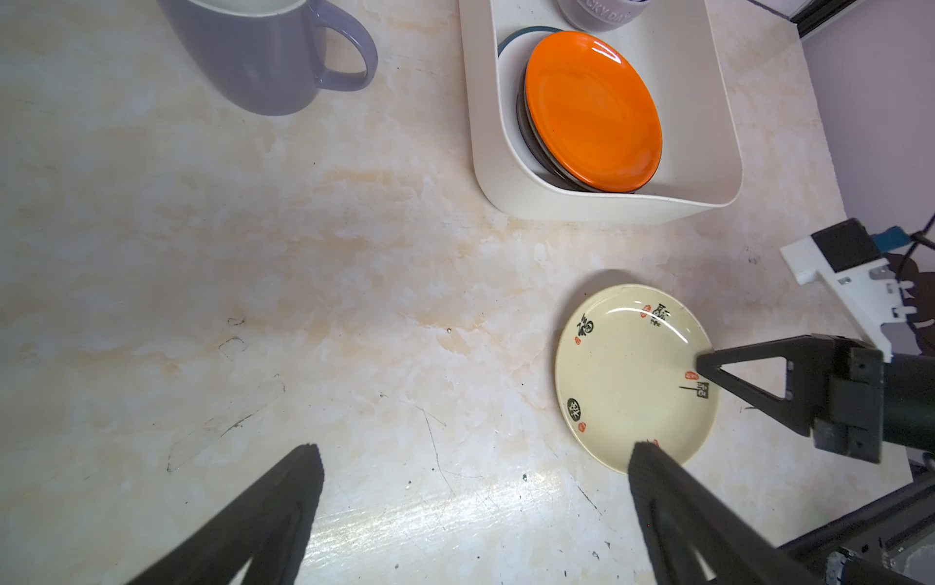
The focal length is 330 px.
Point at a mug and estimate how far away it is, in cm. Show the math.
Location: (254, 43)
Edges: (192, 57), (377, 57)
Size in pixels = 377 - 192 = 185 px
True size ≈ 10.7 cm
Depth = focal length * true size / size in pixels = 330 * 10.7 / 185 = 19.1 cm
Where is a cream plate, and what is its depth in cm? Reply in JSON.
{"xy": [631, 388], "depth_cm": 31.0}
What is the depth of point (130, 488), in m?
0.181
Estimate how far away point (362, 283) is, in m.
0.243
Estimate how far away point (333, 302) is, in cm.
23.4
